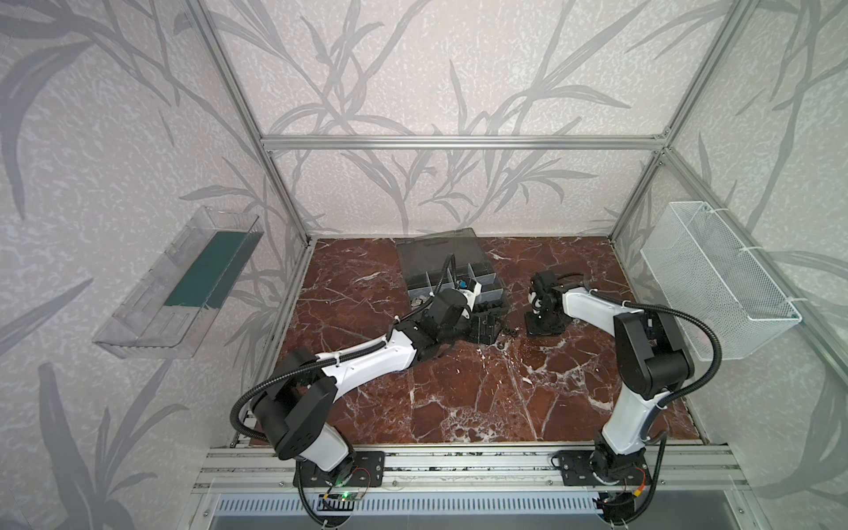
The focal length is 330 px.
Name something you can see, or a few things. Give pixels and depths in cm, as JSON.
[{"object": "grey compartment organizer box", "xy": [422, 274], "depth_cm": 105.5}, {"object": "aluminium base rail", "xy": [676, 467], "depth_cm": 76.8}]
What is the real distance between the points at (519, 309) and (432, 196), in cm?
49.1
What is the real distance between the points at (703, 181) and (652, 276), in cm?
28.2
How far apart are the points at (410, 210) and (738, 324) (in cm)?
94.8
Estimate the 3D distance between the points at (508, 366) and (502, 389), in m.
0.069
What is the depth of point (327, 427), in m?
0.557
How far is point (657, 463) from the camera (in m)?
0.740
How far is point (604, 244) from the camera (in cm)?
123.2
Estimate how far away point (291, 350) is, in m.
0.953
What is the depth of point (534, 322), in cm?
89.5
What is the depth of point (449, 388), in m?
0.878
